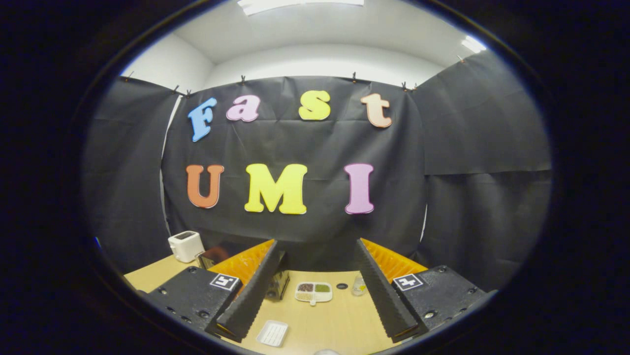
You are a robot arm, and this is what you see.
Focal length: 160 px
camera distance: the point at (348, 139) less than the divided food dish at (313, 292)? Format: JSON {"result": false}
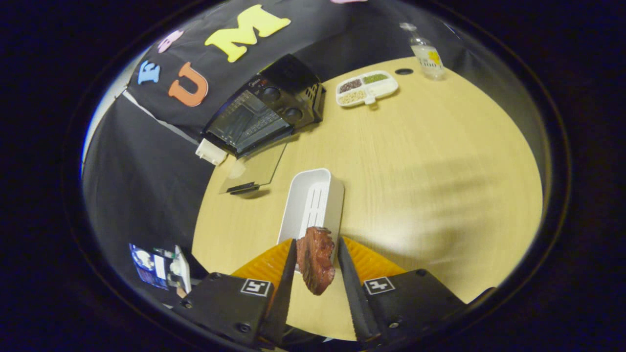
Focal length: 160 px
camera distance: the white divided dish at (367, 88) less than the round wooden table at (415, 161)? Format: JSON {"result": false}
